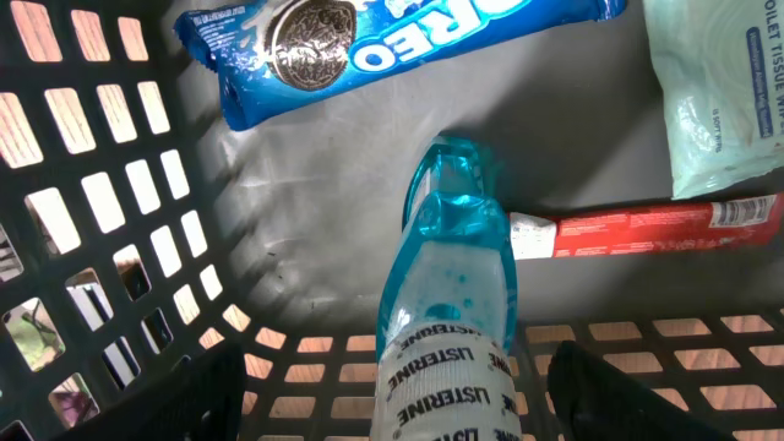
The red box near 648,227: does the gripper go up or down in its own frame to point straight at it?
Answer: down
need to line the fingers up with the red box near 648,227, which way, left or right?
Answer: right
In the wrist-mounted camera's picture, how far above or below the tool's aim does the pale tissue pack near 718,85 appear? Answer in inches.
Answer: 1.9 up
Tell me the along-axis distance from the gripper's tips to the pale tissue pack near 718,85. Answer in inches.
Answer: 4.5
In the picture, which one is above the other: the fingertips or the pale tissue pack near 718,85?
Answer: the pale tissue pack near 718,85
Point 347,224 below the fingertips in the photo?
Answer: no
